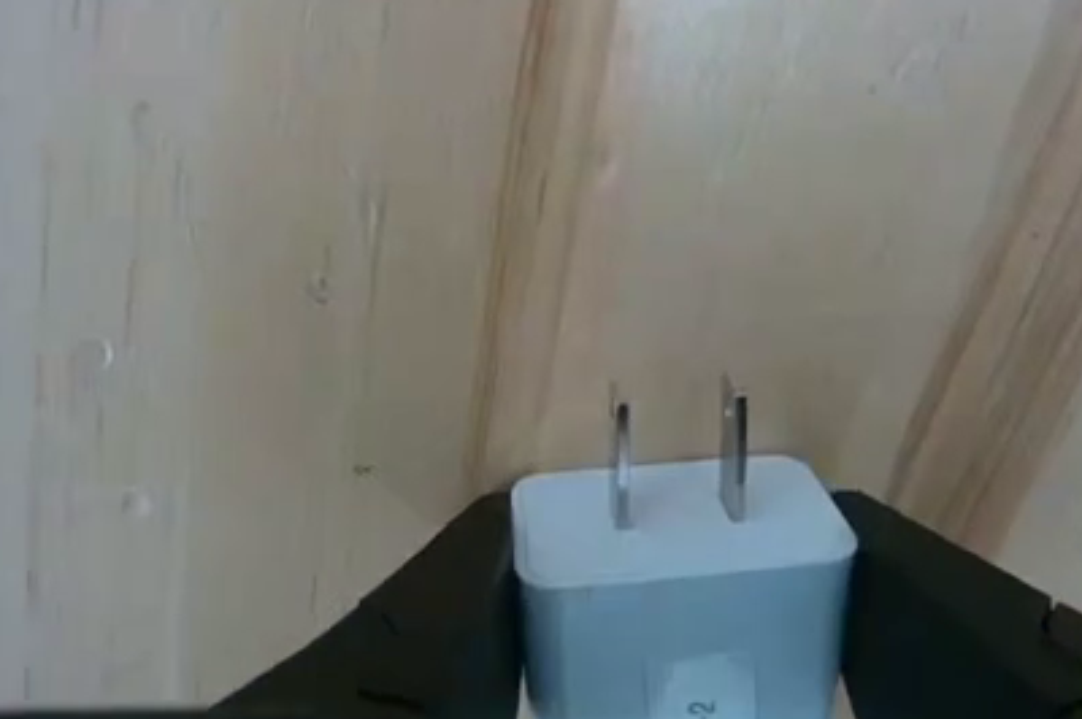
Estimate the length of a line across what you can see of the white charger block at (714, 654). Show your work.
Actual size ≈ 3.1 cm
Endpoints: (526, 654), (837, 654)
Size in pixels = 837 − 526 = 311 px
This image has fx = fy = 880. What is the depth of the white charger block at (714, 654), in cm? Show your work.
Distance from the camera = focal length × actual size ÷ size in pixels = 880 × 3.1 ÷ 311 = 8.8 cm
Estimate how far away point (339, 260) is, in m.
0.089
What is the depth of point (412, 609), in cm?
7.3
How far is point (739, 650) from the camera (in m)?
0.086
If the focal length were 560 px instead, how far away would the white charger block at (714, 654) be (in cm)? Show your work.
Distance from the camera = focal length × actual size ÷ size in pixels = 560 × 3.1 ÷ 311 = 5.6 cm
